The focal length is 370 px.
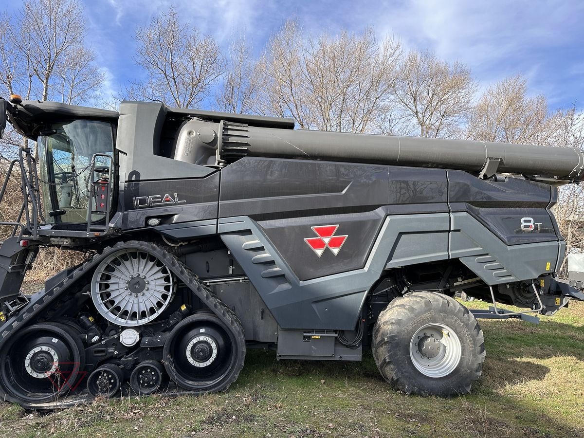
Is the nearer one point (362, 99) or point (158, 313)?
point (158, 313)

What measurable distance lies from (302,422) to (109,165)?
11.3 ft

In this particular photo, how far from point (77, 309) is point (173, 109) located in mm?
2554

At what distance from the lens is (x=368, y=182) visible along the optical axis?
14.5ft

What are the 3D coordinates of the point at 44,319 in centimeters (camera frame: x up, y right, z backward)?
(-108, -267, -401)

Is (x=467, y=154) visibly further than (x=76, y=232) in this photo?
Yes

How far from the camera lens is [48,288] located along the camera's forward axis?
3.99 metres

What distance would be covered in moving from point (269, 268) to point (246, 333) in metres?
0.88

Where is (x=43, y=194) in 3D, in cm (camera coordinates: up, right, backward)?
(28, -293, -439)

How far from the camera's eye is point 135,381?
157 inches

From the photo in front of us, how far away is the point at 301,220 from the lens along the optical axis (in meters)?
4.30

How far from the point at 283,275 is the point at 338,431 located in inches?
64.0

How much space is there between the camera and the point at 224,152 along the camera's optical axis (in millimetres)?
4379

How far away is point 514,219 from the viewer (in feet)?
15.6

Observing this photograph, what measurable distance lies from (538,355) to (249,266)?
4996mm

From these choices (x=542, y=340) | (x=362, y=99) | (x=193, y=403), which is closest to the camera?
(x=193, y=403)

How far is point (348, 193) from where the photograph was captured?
14.3ft

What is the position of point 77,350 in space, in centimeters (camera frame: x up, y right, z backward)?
(-138, -225, -391)

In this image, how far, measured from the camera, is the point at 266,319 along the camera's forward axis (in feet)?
14.6

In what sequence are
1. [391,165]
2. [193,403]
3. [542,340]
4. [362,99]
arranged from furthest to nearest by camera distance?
[362,99] → [542,340] → [391,165] → [193,403]

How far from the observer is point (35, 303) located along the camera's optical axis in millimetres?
3932

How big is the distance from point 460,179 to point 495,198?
546mm

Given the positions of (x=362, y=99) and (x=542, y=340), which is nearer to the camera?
(x=542, y=340)
